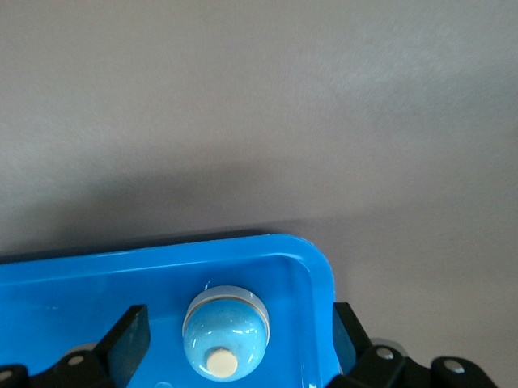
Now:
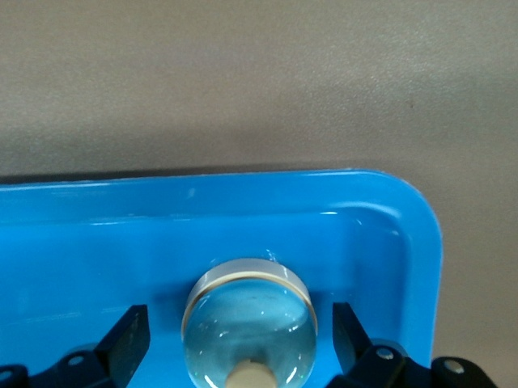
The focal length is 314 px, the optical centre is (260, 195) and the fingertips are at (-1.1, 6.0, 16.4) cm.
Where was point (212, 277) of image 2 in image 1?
[201, 297]
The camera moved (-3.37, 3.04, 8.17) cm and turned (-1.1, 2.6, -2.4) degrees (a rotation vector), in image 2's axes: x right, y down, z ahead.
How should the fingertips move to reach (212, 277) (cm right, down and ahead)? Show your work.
Same point in image 1: (201, 297)
Lens distortion: small
Without the rotation = (201, 297) rotated by (1.1, -2.6, 2.4) degrees = (182, 288)
Disparity in x = 182 - 212 = -30 px
Pixels from centre = 182 - 260 = -78 px
Depth = (focal length * move right - pixels from centre * move ahead) / disparity = (314 * (-3.37) - (-78) * 8.17) / (-30) = (-1058.18 - (-637.26)) / (-30) = -420.92 / (-30) = 14.0 cm
Right of the camera = (x - centre x) * depth / focal length = (212 - 260) * 14.0 / 314 = -2.1 cm
Down from the camera = (y - centre y) * depth / focal length = (277 - 195) * 14.0 / 314 = 3.7 cm
Offset = (right, down, depth) - fingertips = (-2.1, 3.7, 14.0) - (-1.1, 6.0, 16.4) = (-1.0, -2.3, -2.4) cm
Would the fingertips close on that exact spot? no
